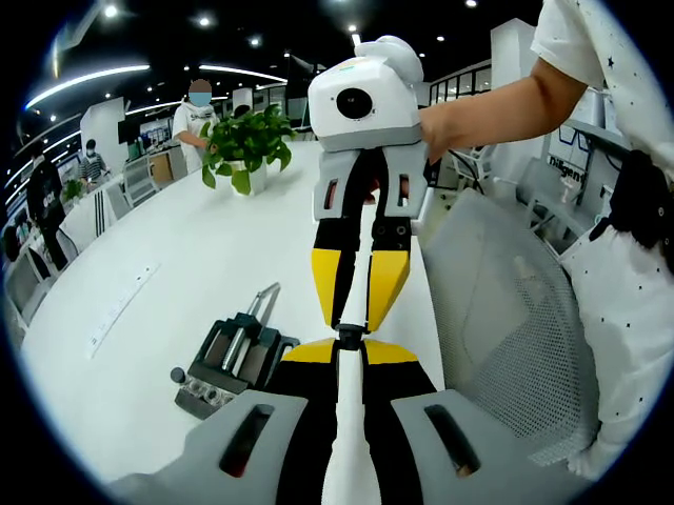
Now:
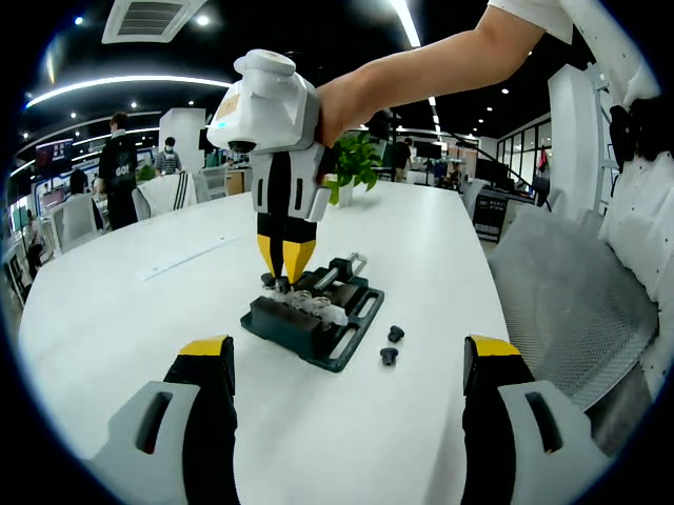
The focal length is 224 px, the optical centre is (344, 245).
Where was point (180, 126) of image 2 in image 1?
[100, 123]
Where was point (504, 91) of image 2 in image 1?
[440, 38]
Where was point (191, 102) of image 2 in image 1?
[107, 95]
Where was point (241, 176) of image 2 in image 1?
[166, 159]
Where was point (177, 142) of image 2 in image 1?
[98, 142]
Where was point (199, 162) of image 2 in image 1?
[122, 157]
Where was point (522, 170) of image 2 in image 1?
hidden
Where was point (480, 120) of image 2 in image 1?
hidden
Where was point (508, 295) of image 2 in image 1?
[446, 308]
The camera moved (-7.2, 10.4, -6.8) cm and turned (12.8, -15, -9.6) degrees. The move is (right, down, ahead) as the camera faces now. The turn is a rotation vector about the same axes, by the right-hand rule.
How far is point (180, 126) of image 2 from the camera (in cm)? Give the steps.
In image 1: (100, 123)
Lens distortion: too large to triangulate
Depth ≈ 396.9 cm
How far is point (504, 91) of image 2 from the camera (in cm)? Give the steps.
In image 1: (440, 38)
Lens distortion: too large to triangulate
Depth ≈ 302.0 cm
